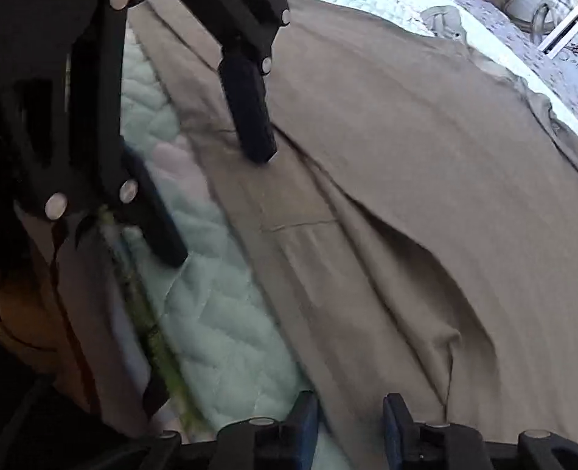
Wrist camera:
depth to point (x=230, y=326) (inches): 7
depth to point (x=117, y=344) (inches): 7
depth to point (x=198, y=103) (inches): 9
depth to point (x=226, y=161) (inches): 8
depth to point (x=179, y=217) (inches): 7
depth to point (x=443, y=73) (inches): 19
